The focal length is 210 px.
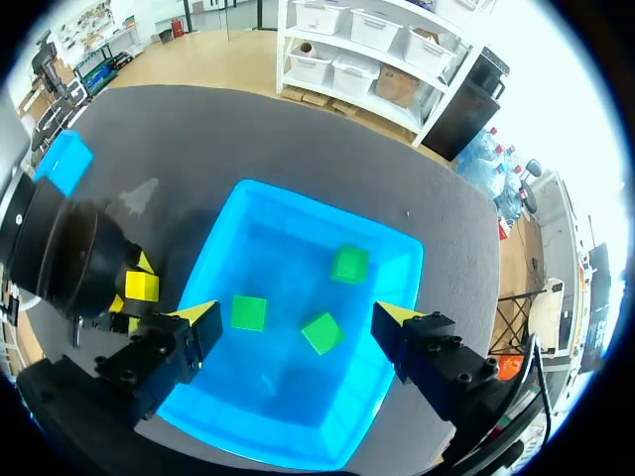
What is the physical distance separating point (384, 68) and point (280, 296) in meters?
1.449

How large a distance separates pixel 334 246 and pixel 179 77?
240.4cm

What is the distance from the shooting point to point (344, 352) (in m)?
0.185

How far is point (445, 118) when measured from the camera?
3.320 ft

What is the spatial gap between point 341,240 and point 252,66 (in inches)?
83.62

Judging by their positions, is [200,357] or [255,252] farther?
[255,252]

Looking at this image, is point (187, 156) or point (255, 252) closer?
point (255, 252)

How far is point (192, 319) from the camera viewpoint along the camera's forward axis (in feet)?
0.237

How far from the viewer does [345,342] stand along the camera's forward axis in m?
0.188

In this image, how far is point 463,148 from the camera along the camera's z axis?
3.657ft

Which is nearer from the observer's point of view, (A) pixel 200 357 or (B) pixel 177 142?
(A) pixel 200 357

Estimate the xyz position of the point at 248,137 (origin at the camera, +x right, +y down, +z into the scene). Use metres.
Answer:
(-0.082, -0.136, 0.273)

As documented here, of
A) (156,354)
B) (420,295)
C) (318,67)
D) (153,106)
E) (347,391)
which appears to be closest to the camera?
(156,354)

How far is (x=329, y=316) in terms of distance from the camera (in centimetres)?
16.7

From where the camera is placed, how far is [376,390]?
0.124m

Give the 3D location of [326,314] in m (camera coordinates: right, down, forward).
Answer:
(0.018, 0.070, 0.168)

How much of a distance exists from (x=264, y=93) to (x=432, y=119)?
1225 mm

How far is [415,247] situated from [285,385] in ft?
0.593

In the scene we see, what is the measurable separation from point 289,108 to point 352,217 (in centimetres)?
24.6

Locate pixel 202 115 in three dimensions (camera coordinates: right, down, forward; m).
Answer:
(-0.174, -0.198, 0.287)

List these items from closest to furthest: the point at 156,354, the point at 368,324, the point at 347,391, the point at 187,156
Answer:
the point at 156,354 → the point at 347,391 → the point at 368,324 → the point at 187,156

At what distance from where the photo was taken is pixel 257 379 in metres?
0.169

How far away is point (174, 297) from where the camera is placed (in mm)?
193
